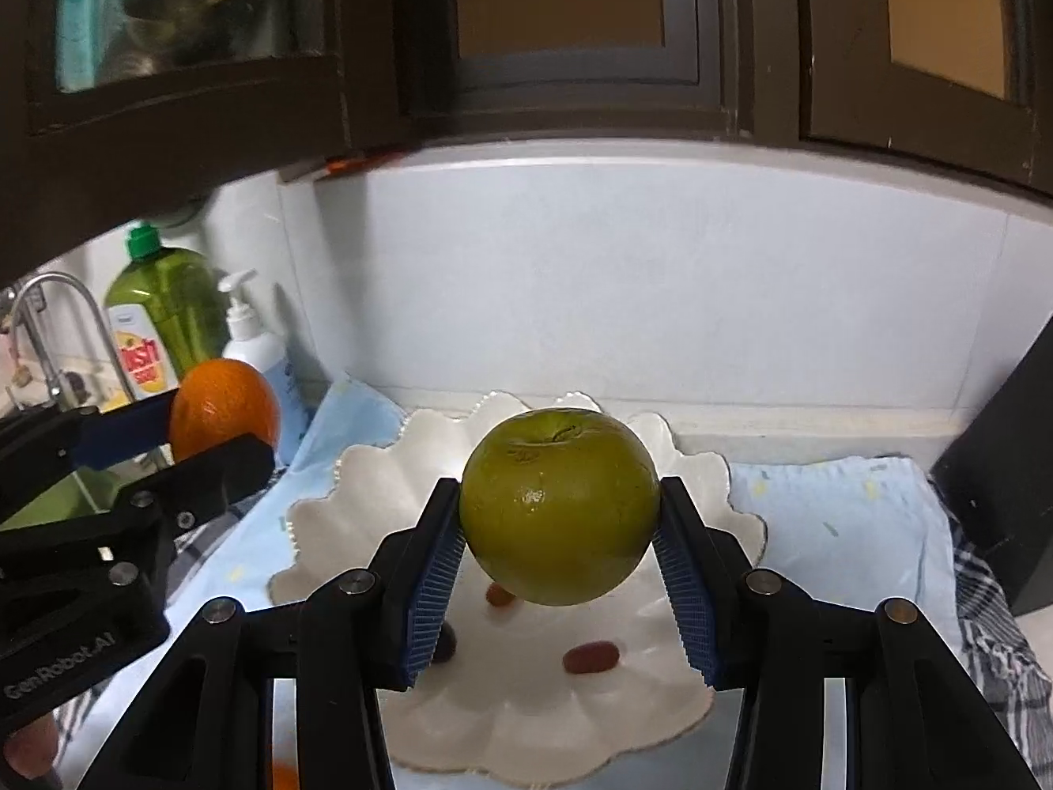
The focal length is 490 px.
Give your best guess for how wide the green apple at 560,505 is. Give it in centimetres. About 4.4 centimetres
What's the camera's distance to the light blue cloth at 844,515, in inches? About 12.2 inches
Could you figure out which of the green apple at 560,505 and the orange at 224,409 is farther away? The orange
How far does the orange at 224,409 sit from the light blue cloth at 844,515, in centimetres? About 38.4 centimetres
